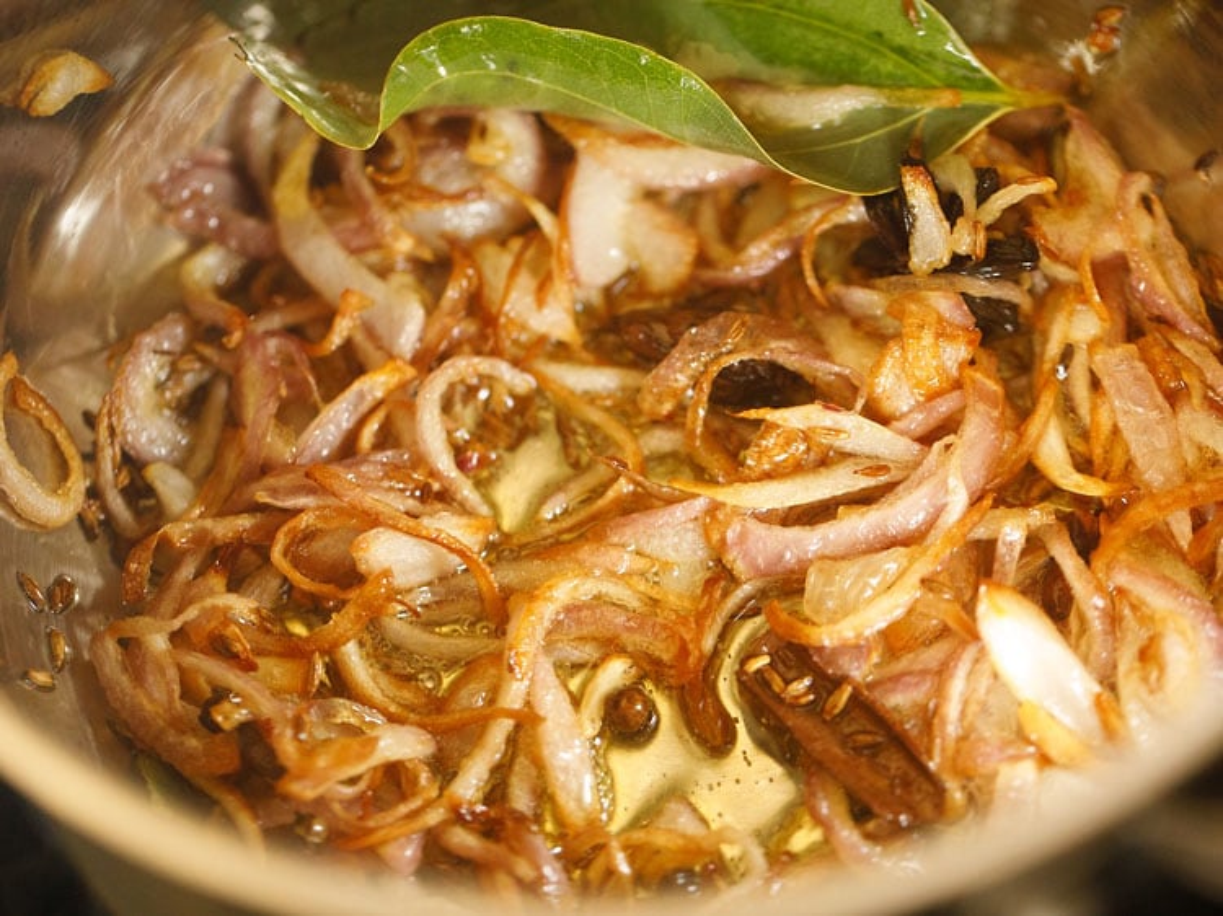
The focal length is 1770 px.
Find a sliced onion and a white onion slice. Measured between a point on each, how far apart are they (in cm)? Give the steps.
Sliced onion: at (801, 484), depth ~ 23.1 cm
White onion slice: at (1039, 664), depth ~ 21.1 cm
Offset in the image plane ~ 3.4 cm
Depth offset = 23.1 - 21.1 = 2.0 cm
Total distance = sqrt(offset in the image plane**2 + depth offset**2) = sqrt(3.4**2 + 2.0**2) = 3.9 cm
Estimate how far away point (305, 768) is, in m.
0.208
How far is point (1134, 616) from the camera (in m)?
0.217
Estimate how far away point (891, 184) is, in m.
0.251
